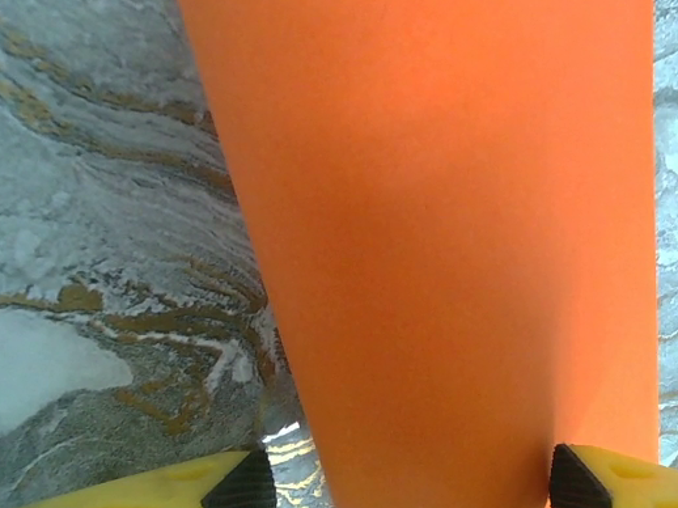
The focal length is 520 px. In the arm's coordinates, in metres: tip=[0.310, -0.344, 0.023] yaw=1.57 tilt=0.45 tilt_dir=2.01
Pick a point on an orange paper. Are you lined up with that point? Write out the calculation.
Orange paper: at (436, 128)
Going straight down, the gripper lands at: (401, 464)
Error right in the image ≈ 0.005 m
Error up in the image ≈ 0.059 m
Image right, in the arm's axes = (cos(yaw), sin(yaw)) = (cos(1.57), sin(1.57)) = (0.001, 1.000)
Image up, in the arm's axes = (-sin(yaw), cos(yaw)) = (-1.000, 0.001)
Move = error right * image right + error up * image up = 0.005 * (0.001, 1.000) + 0.059 * (-1.000, 0.001) = (-0.059, 0.005) m
Goal = tip + move = (0.310, -0.344) + (-0.059, 0.005) = (0.251, -0.339) m
Distance to move = sqrt((-0.059)^2 + 0.005^2) = 0.059 m
Lined up (within 0.02 m)? 0.059 >= 0.02, so no
